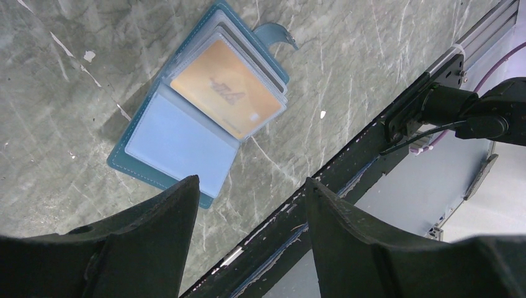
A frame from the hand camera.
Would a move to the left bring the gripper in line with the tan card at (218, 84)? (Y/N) Y
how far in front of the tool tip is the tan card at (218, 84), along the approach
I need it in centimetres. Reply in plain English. To be level with the tan card at (218, 84), the gripper must still advance 9.8cm.
